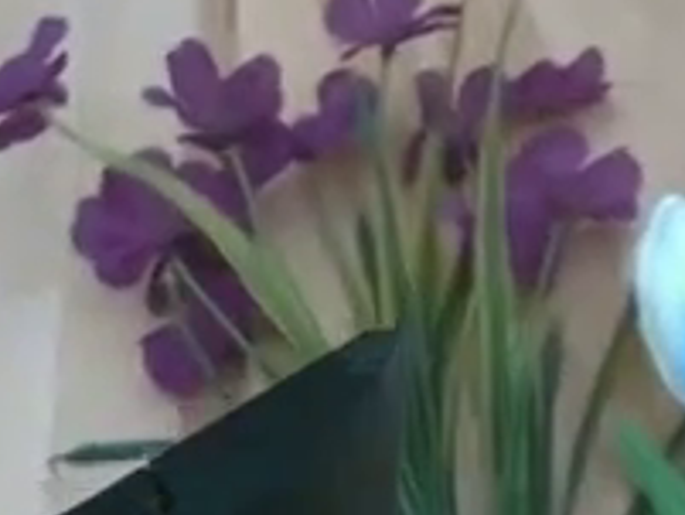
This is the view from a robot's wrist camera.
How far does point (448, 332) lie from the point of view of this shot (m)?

0.260 m

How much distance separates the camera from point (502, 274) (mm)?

265 mm

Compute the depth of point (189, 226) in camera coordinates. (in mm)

269 mm

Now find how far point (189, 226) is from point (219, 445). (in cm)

18.9 cm

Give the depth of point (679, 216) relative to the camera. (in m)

0.234 m

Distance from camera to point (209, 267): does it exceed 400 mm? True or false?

false

